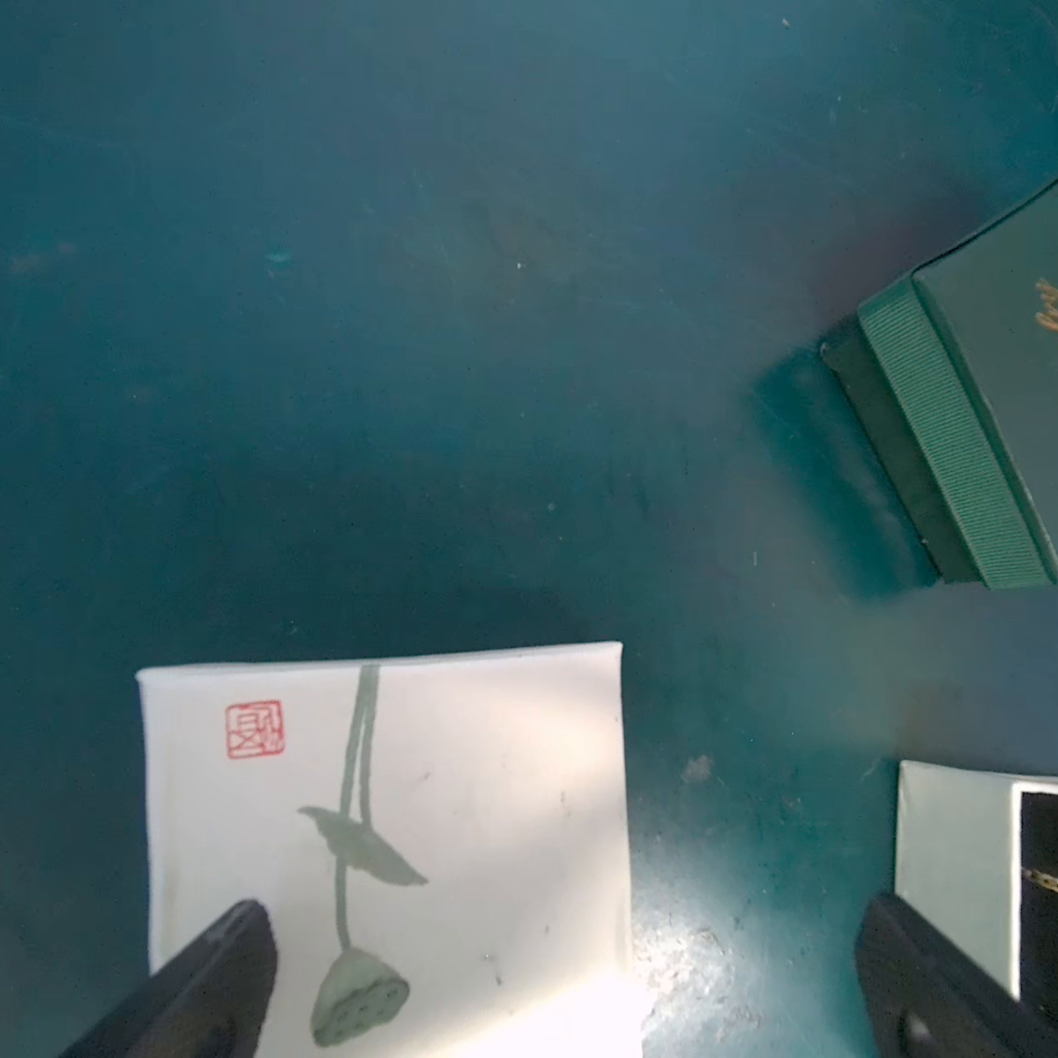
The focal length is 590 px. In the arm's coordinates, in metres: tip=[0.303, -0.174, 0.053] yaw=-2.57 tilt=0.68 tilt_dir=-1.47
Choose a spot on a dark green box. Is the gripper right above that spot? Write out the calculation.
Dark green box: pixel (1007, 365)
Going straight down, the gripper lands at: (534, 855)
Error right in the image ≈ 0.119 m
Error up in the image ≈ 0.102 m
Image right, in the arm's axes = (cos(yaw), sin(yaw)) = (cos(-2.57), sin(-2.57)) = (-0.841, -0.541)
Image up, in the arm's axes = (-sin(yaw), cos(yaw)) = (0.541, -0.841)
Move = error right · image right + error up · image up = 0.119 · (-0.841, -0.541) + 0.102 · (0.541, -0.841) = (-0.045, -0.150) m
Goal = tip + move = (0.303, -0.174) + (-0.045, -0.150) = (0.258, -0.324) m
Length of the move = √((-0.045)² + (-0.150)²) = 0.157 m
Lined up (within 0.02 m)? 0.157 ≥ 0.02, so no
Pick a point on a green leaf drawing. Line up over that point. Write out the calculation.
Green leaf drawing: pixel (360, 846)
Going straight down, the gripper lands at: (534, 855)
Error right in the image ≈ -0.031 m
Error up in the image ≈ 0.005 m
Image right, in the arm's axes = (cos(yaw), sin(yaw)) = (cos(-2.57), sin(-2.57)) = (-0.841, -0.541)
Image up, in the arm's axes = (-sin(yaw), cos(yaw)) = (0.541, -0.841)
Move = error right · image right + error up · image up = -0.031 · (-0.841, -0.541) + 0.005 · (0.541, -0.841) = (0.029, 0.013) m
Goal = tip + move = (0.303, -0.174) + (0.029, 0.013) = (0.332, -0.161) m
Length of the move = √(0.029² + 0.013²) = 0.032 m
Already lined up (within 0.02 m)? 0.032 ≥ 0.02, so no
